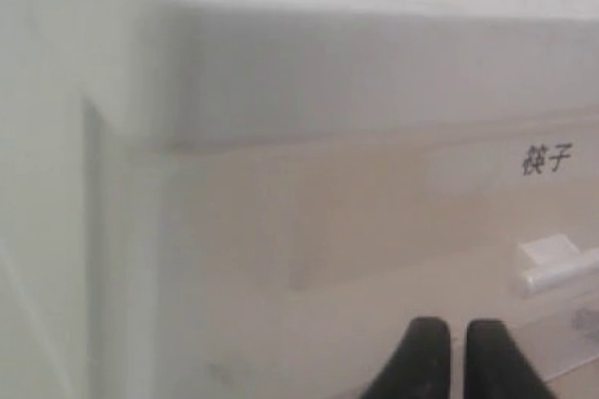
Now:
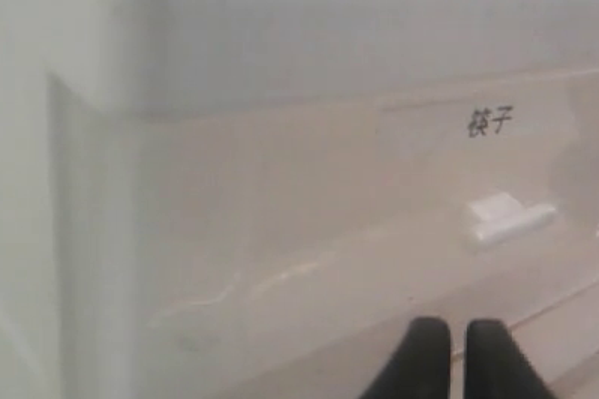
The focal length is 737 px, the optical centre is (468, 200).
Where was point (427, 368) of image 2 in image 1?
on the gripper
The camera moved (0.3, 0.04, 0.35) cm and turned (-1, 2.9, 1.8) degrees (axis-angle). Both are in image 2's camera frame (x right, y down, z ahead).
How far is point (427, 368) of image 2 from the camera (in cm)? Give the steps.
In image 1: it moves with the camera, so can't triangulate
Depth ~ 9.6 cm
